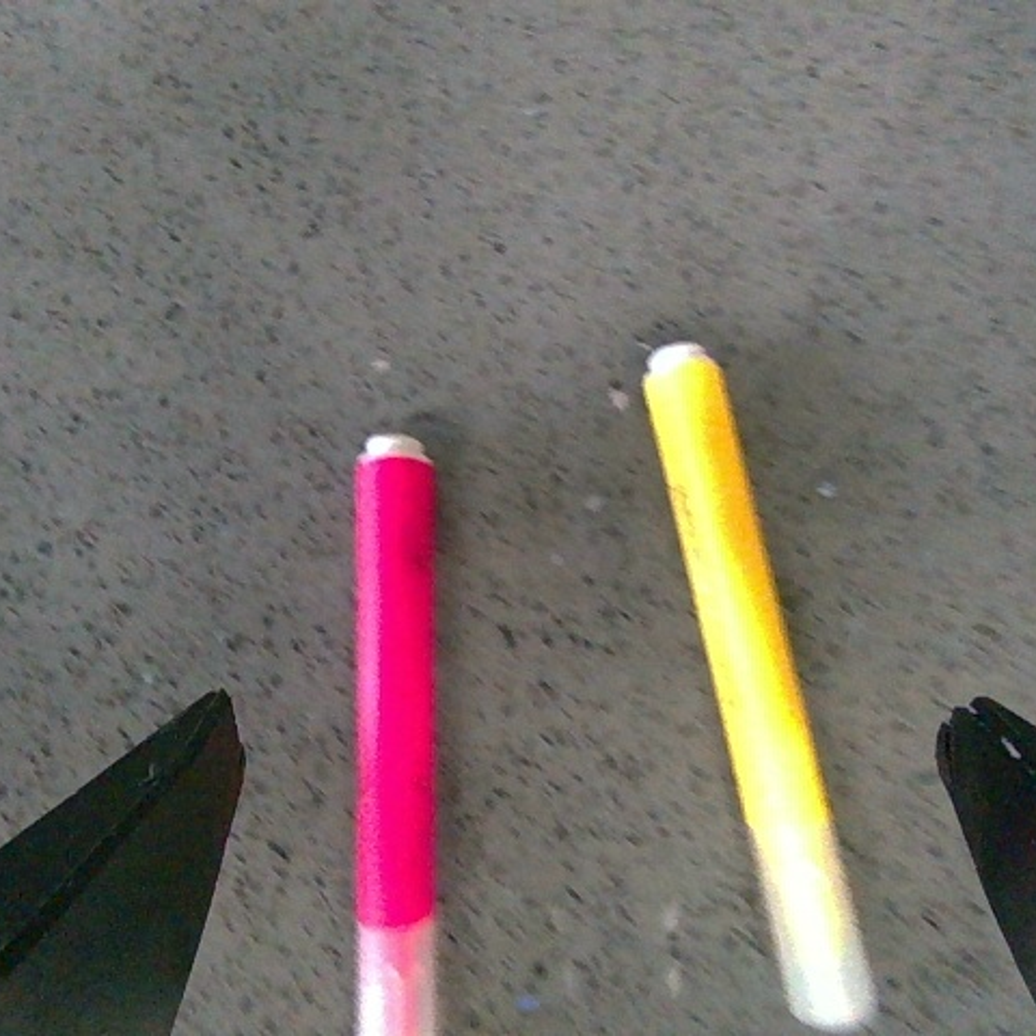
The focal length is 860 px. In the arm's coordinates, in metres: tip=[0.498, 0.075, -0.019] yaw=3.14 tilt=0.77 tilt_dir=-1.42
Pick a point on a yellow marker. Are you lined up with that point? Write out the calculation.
Yellow marker: pixel (829, 987)
Going straight down, the gripper lands at: (595, 725)
Error right in the picture ≈ 0.042 m
Error up in the picture ≈ -0.047 m
Picture right, in the arm's axes = (cos(yaw), sin(yaw)) = (cos(3.14), sin(3.14)) = (-1.000, 0.002)
Picture up, in the arm's axes = (-sin(yaw), cos(yaw)) = (-0.002, -1.000)
Move = error right × picture right + error up × picture up = 0.042 × (-1.000, 0.002) + (-0.047) × (-0.002, -1.000) = (-0.042, 0.047) m
New position = tip + move = (0.498, 0.075) + (-0.042, 0.047) = (0.456, 0.122) m
Length of the move = √((-0.042)² + 0.047²) = 0.063 m
Lined up (within 0.02 m)? 0.063 ≥ 0.02, so no
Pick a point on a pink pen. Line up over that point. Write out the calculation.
Pink pen: pixel (391, 469)
Going straight down, the gripper lands at: (595, 725)
Error right in the picture ≈ -0.041 m
Error up in the picture ≈ 0.051 m
Picture right, in the arm's axes = (cos(yaw), sin(yaw)) = (cos(3.14), sin(3.14)) = (-1.000, 0.002)
Picture up, in the arm's axes = (-sin(yaw), cos(yaw)) = (-0.002, -1.000)
Move = error right × picture right + error up × picture up = -0.041 × (-1.000, 0.002) + 0.051 × (-0.002, -1.000) = (0.041, -0.051) m
New position = tip + move = (0.498, 0.075) + (0.041, -0.051) = (0.539, 0.024) m
Length of the move = √(0.041² + (-0.051)²) = 0.065 m
Already lined up (within 0.02 m)? 0.065 ≥ 0.02, so no
